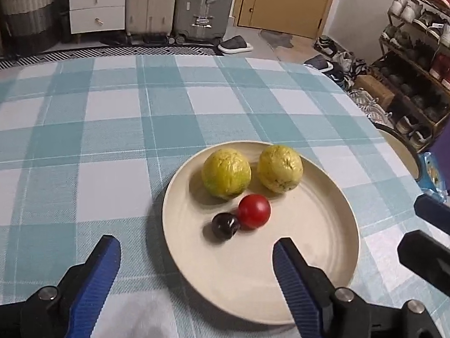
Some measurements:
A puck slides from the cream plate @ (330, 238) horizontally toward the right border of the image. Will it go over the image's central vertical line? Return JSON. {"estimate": "no"}
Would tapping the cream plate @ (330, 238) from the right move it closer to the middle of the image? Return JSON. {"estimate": "yes"}
